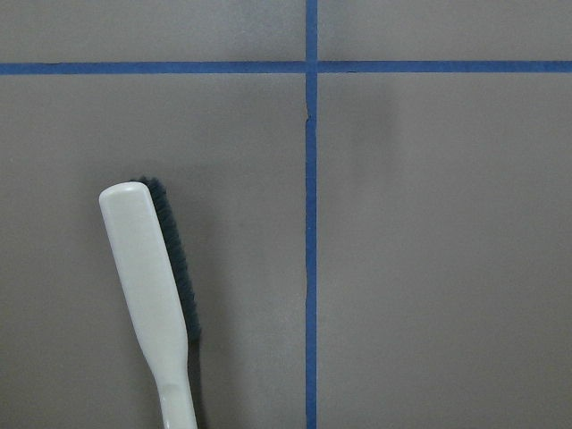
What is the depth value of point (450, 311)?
~373 millimeters

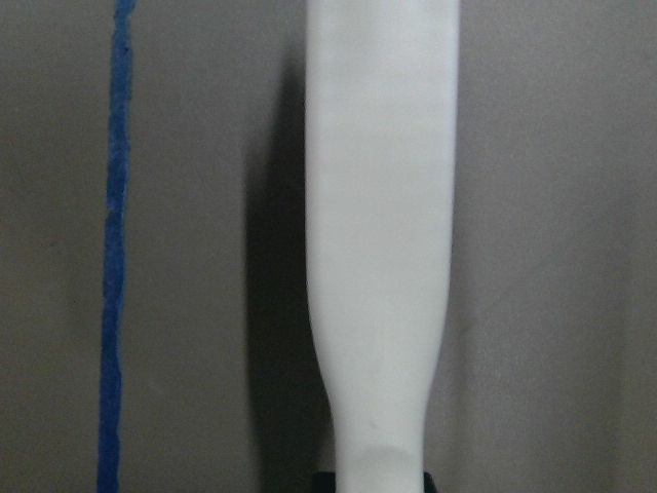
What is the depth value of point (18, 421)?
~212 millimeters

